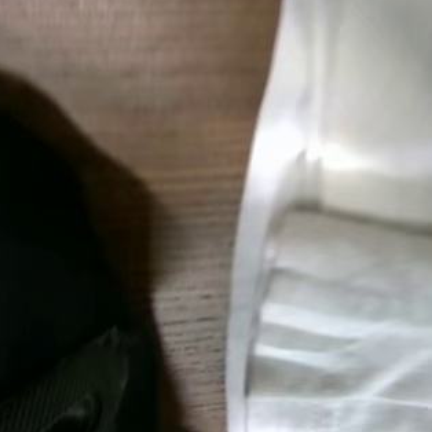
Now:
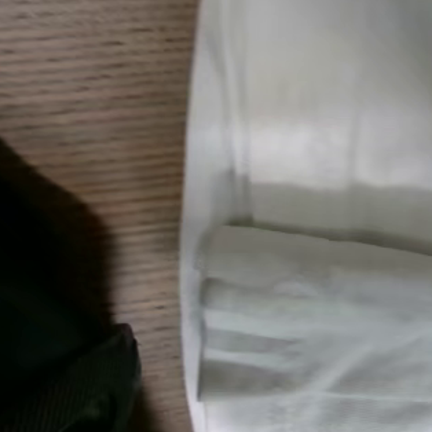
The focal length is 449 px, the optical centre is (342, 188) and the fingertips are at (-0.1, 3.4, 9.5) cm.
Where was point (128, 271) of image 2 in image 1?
[177, 256]
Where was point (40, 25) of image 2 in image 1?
out of view
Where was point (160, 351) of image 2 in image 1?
[200, 343]
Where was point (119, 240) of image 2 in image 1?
[170, 221]
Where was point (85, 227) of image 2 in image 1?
[137, 205]
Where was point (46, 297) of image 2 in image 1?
[94, 278]
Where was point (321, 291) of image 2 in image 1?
[390, 288]
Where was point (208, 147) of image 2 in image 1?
[282, 126]
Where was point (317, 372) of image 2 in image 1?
[371, 375]
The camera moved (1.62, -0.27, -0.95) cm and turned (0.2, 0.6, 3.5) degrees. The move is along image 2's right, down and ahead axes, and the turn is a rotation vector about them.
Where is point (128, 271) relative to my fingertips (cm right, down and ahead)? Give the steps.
Same point in image 1: (177, 256)
Lens distortion: small
Without the rotation = (177, 256) rotated by (-0.2, -0.6, -3.5) degrees = (176, 268)
Disparity in x = 176 − 128 = 48 px
Pixels from centre = 176 − 342 = -166 px
Depth = (focal length × move right − pixels from centre × move ahead) ÷ disparity = (449 × 1.62 − (-166) × (-0.95)) ÷ 48 = (727.38 − 157.7) ÷ 48 = 569.68 ÷ 48 = 11.9 cm
Right of the camera = (x − centre x) × depth ÷ focal length = (128 − 342) × 11.9 ÷ 449 = -5.7 cm
Down from the camera = (y − centre y) × depth ÷ focal length = (271 − 188) × 11.9 ÷ 449 = 2.2 cm
Offset = (right, down, depth) − fingertips = (-5.7, 2.2, 11.9) − (-0.1, 3.4, 9.5) = (-5.6, -1.2, 2.4) cm
Would the fingertips close on that exact spot? no
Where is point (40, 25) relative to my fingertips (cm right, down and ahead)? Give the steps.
Same point in image 1: out of view, so can't triangulate
Depth ≈ 9.1 cm
Right of the camera = (x − centre x) × depth ÷ focal length = (40 − 342) × 9.1 ÷ 449 = -6.1 cm
Down from the camera = (y − centre y) × depth ÷ focal length = (25 − 188) × 9.1 ÷ 449 = -3.3 cm
Offset = (right, down, depth) − fingertips = (-6.1, -3.3, 9.1) − (-0.1, 3.4, 9.5) = (-6.0, -6.7, -0.4) cm
Would the fingertips close on that exact spot? no
